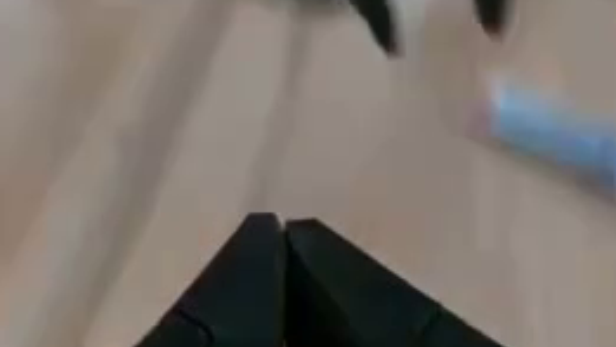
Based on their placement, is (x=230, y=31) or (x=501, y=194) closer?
(x=501, y=194)

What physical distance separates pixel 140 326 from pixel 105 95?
13.9 centimetres

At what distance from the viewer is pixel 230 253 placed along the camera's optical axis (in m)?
0.093

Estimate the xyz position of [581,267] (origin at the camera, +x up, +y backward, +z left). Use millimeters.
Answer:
(-38, -342, -112)

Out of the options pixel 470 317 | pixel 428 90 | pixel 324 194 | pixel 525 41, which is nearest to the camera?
pixel 470 317

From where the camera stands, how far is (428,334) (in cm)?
7.4

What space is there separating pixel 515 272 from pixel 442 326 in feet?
0.888

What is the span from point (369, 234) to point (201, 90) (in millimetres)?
118

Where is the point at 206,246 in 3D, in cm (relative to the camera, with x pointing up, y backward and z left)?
(-3.0, -32.0, 4.2)

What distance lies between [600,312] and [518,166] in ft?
0.272

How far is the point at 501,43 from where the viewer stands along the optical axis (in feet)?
1.513

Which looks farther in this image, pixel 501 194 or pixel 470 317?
pixel 501 194

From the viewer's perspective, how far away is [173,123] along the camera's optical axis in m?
0.372

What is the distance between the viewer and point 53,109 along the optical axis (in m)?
0.367

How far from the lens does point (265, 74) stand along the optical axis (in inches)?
16.18

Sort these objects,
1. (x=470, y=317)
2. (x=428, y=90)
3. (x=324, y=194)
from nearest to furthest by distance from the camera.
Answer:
(x=470, y=317)
(x=324, y=194)
(x=428, y=90)

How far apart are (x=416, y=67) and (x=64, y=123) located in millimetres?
192

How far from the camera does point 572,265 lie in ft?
1.123

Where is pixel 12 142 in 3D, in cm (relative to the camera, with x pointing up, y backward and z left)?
(1.4, -34.7, 13.7)

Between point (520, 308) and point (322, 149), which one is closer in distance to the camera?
point (520, 308)

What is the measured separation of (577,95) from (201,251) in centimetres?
23.0

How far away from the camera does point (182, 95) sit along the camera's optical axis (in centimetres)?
38.8

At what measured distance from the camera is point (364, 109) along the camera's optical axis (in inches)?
15.75
